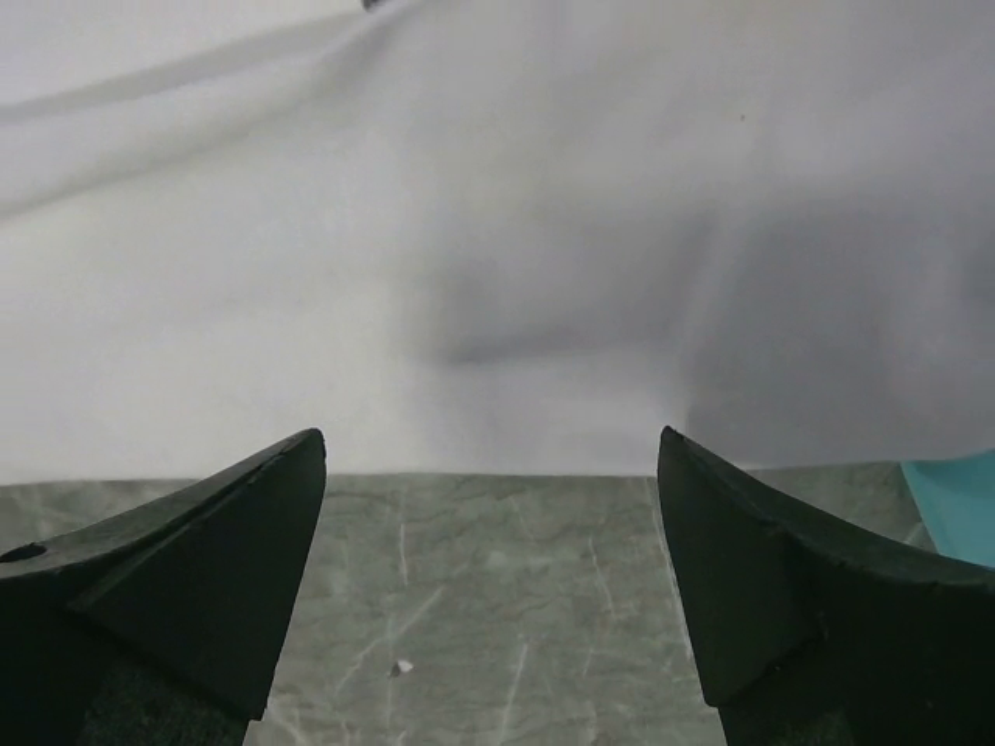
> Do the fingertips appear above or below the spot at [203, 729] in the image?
above
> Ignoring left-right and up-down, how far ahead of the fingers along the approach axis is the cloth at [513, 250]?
~1.7 in
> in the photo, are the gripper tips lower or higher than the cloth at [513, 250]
lower
